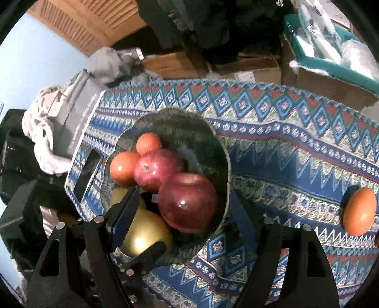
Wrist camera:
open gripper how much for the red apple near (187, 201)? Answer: About 6.6 centimeters
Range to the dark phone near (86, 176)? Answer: About 35.2 centimeters
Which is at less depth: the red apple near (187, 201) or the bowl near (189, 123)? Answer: The red apple
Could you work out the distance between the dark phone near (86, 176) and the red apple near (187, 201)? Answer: About 35.5 centimeters
